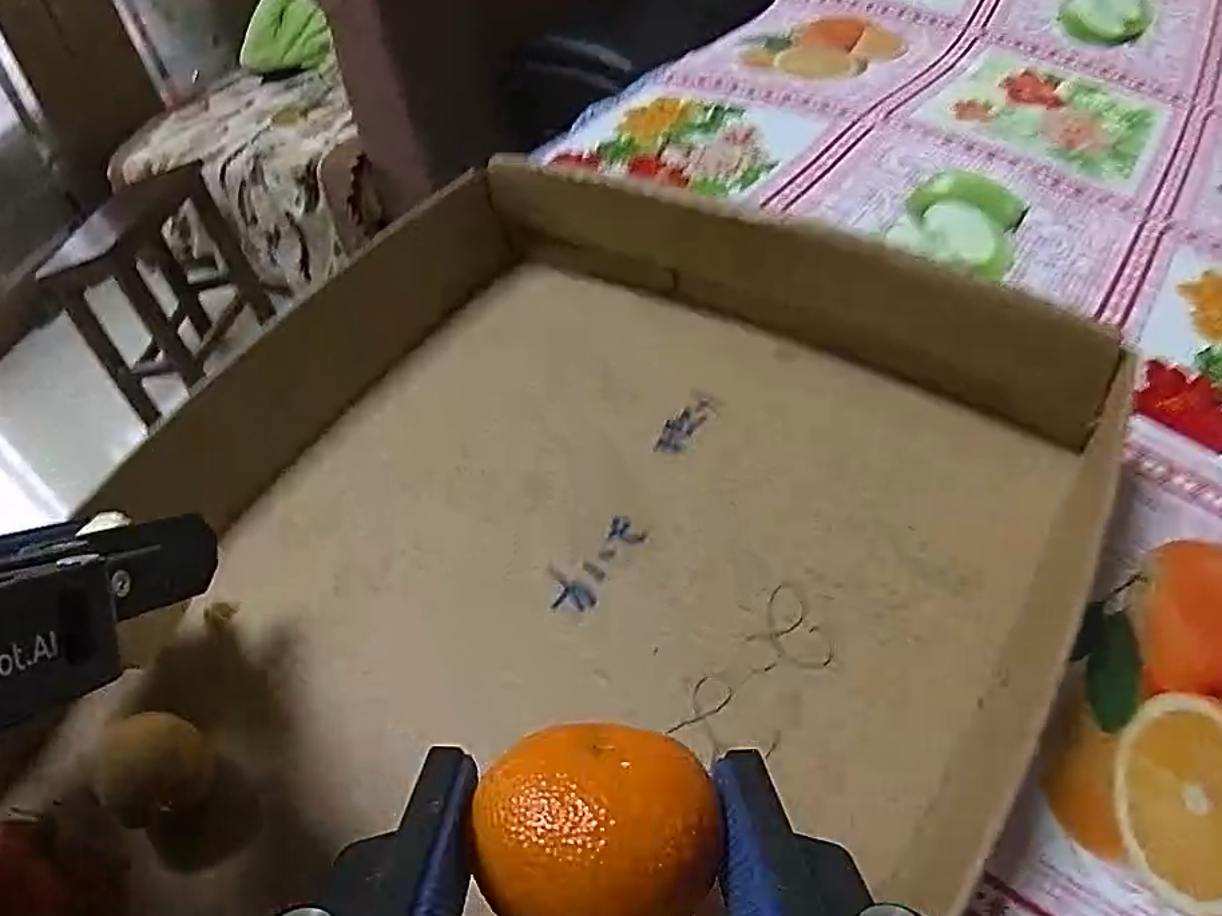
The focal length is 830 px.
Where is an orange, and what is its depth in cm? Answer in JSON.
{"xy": [592, 824], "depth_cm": 9.8}
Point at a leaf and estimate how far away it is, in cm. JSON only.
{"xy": [1113, 667], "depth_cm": 14.9}
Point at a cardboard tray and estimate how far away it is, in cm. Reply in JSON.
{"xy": [584, 451], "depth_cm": 20.9}
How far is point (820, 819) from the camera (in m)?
0.143
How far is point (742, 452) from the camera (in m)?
0.198
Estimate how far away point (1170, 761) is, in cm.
13.4
